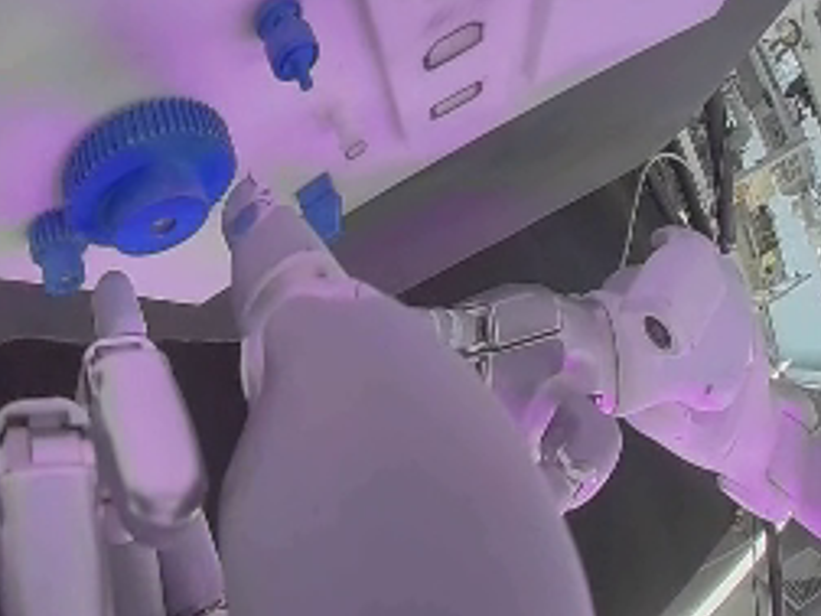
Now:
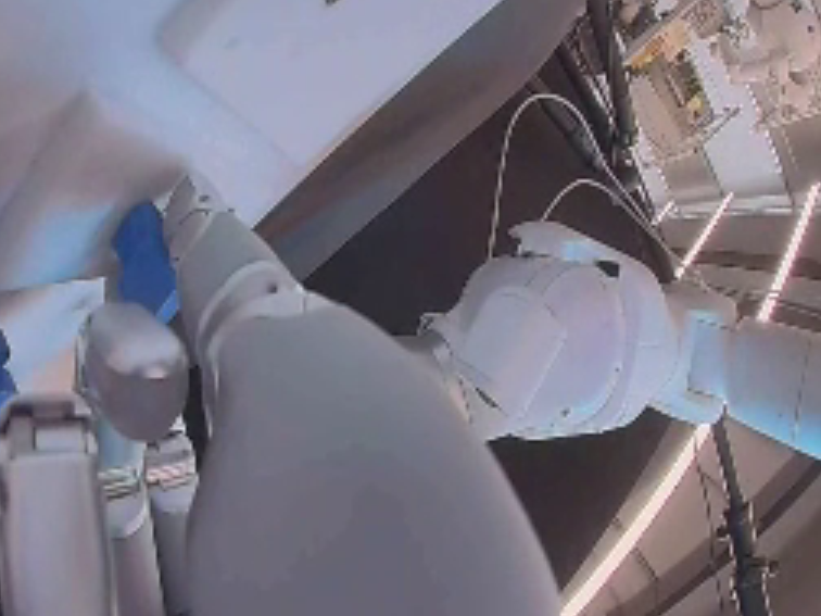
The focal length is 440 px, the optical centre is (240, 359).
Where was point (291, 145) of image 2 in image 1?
[545, 50]
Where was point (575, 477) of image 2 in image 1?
[606, 588]
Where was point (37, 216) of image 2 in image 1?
out of view
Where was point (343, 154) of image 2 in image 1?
[535, 120]
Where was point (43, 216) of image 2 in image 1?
out of view
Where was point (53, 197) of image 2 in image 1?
out of view
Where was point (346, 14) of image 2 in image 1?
out of view
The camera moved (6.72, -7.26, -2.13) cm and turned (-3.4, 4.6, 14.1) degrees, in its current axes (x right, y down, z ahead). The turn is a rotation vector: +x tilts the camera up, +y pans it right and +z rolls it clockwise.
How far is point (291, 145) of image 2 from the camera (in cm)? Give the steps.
Same point in image 1: (545, 50)
Lens distortion: too large to triangulate
Depth by eye ≈ 16.5 cm
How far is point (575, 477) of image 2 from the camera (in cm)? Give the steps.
Same point in image 1: (606, 588)
Lens distortion: too large to triangulate
Depth by eye ≈ 104.1 cm
